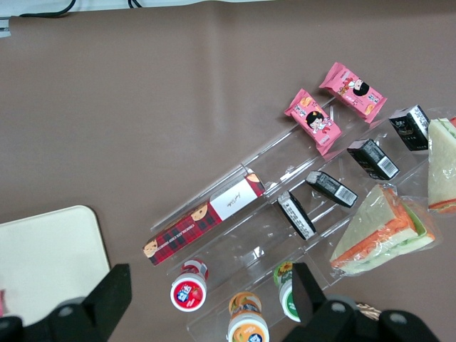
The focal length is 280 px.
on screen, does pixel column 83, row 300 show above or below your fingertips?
below

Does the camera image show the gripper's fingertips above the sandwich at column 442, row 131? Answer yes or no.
no

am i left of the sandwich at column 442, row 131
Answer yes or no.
yes

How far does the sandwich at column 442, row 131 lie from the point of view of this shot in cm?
40.6 cm

